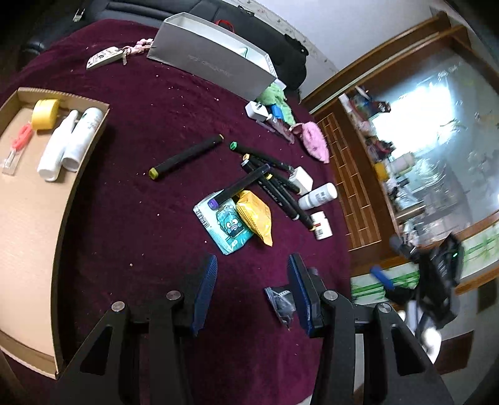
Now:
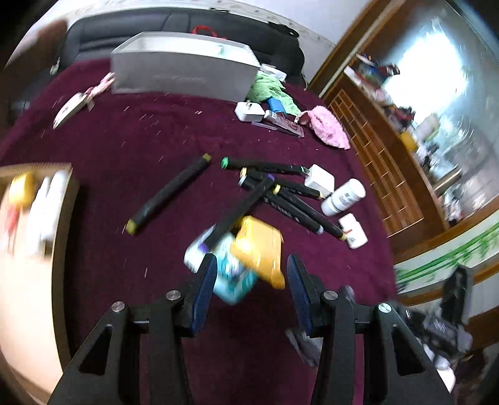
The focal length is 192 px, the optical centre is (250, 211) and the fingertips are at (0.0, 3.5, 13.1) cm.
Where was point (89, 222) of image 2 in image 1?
[112, 161]
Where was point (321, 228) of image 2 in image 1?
[298, 216]
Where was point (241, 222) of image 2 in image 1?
[241, 193]
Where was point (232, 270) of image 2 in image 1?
[231, 227]
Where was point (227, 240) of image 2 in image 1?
[230, 204]
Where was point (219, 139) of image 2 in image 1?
[229, 126]
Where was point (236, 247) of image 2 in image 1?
[238, 208]
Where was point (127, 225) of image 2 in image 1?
[150, 171]
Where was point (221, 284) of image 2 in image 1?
[221, 235]
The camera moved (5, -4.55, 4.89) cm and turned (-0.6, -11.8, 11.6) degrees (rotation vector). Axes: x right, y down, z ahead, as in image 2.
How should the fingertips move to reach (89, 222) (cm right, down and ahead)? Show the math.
Match in image 1: (112, 161)
Lens distortion: too large to triangulate
Estimated depth ≈ 16.7 cm
Right of the camera ≈ -18.9 cm
Down from the camera ≈ 1.3 cm
From the fingertips = (right, down, depth) - fingertips = (-18.9, 1.3, 16.7) - (0.0, 3.5, 13.1) = (-18.9, -2.2, 3.6) cm
Between the fingers? no
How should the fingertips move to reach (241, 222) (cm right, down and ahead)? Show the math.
Match in image 1: (241, 193)
Lens distortion: small
Without the rotation = (241, 193) rotated by (0.6, 11.8, -11.6) degrees = (277, 189)
Shift in x = 277 - 241 = 36 px
Pixels from centre = 277 - 250 = 27 px
Depth = (focal length × move right - pixels from centre × move ahead) / shift = (192 × 5 - 27 × 4.89) / 36 = (960 - 132.03) / 36 = 827.97 / 36 = 23.0 cm
Right of the camera = (x - centre x) × depth / focal length = (241 - 250) × 23.0 / 192 = -1.1 cm
Down from the camera = (y - centre y) × depth / focal length = (222 - 211) × 23.0 / 192 = 1.3 cm
From the fingertips = (right, down, depth) - fingertips = (-1.1, 1.3, 23.0) - (0.0, 3.5, 13.1) = (-1.1, -2.2, 9.9) cm
Between the fingers? no
